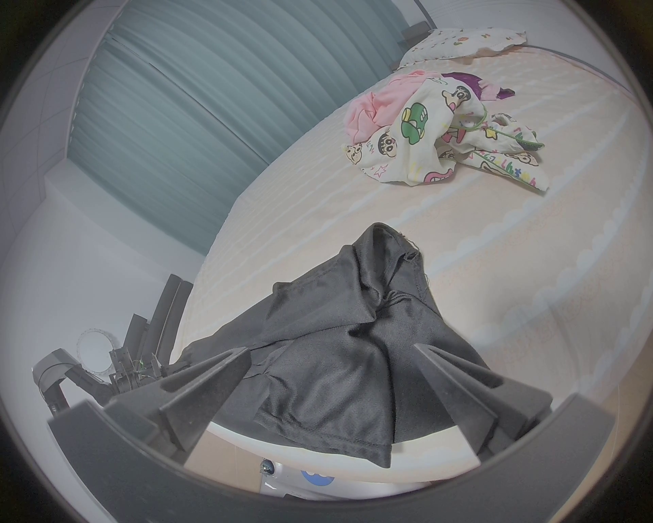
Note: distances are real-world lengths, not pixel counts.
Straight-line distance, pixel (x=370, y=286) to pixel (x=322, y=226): 17 cm.
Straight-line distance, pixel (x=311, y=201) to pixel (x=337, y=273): 24 cm.
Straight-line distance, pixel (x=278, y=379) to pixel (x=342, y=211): 25 cm.
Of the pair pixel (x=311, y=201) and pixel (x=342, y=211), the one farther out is pixel (x=311, y=201).
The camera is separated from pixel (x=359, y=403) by 11 cm.
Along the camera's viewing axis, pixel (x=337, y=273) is 19 cm out.
